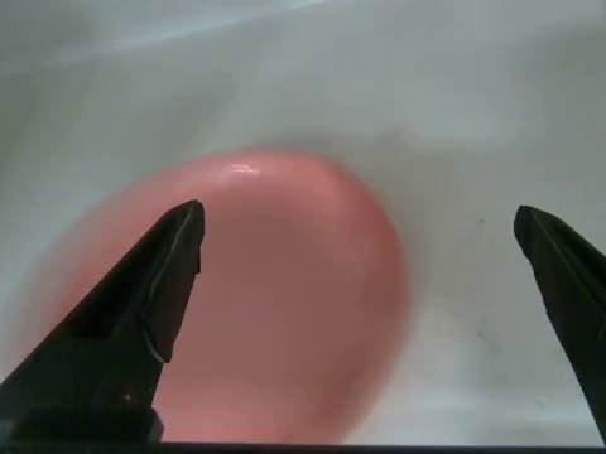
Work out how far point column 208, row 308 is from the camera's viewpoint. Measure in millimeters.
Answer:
220 millimeters, roughly.
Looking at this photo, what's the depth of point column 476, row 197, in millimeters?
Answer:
That's 211 millimeters.
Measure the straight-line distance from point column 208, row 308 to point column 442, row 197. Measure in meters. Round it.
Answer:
Somewhere around 0.14 meters.
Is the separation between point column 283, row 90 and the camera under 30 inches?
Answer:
yes
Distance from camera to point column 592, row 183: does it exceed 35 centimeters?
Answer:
no
